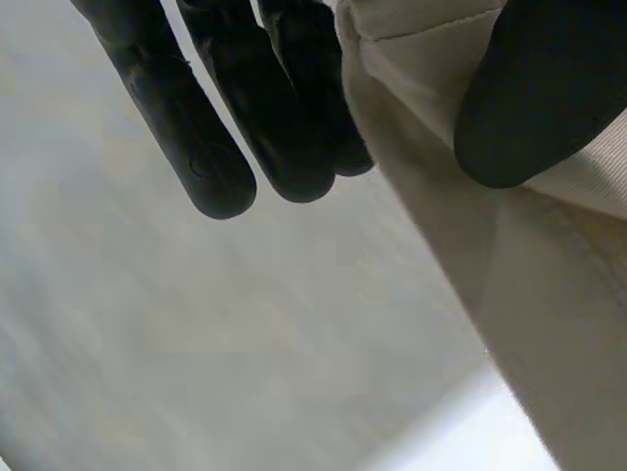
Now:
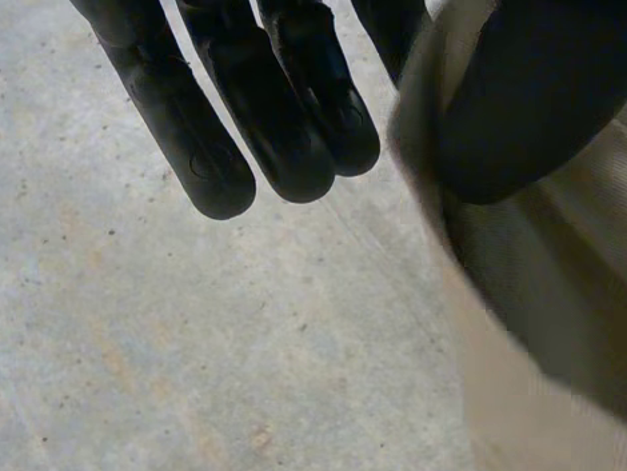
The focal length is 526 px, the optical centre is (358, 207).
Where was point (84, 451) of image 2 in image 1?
out of view
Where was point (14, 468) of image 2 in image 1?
out of view
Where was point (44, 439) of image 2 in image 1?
out of view
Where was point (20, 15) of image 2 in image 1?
out of view
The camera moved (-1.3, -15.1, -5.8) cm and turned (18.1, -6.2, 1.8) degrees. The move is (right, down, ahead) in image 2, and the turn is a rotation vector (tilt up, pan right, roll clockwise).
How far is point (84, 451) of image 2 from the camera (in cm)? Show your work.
Match in image 1: out of view, so can't triangulate
Estimated depth ≈ 61.2 cm
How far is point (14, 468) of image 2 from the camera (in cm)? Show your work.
Match in image 1: out of view, so can't triangulate
Estimated depth ≈ 60.4 cm
